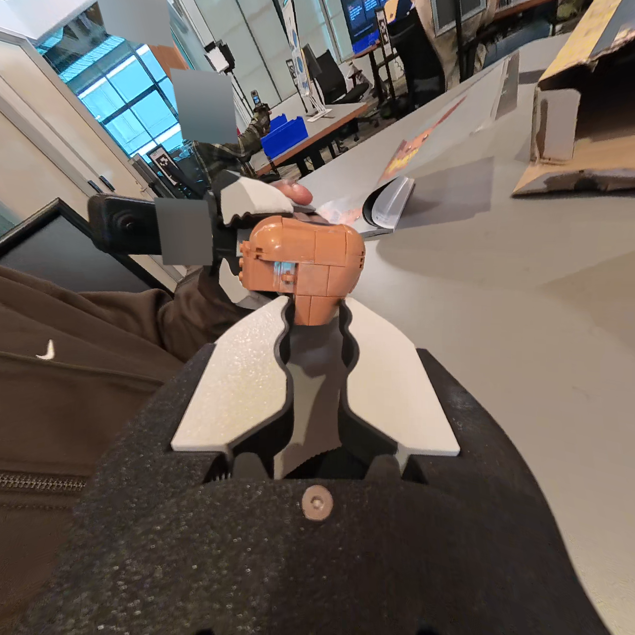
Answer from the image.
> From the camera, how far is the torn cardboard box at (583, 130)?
0.297 m.
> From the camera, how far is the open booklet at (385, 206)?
0.344 m.
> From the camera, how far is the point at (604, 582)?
0.103 m.
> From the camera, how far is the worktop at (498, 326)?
0.191 m.
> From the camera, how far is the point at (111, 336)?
0.291 m.
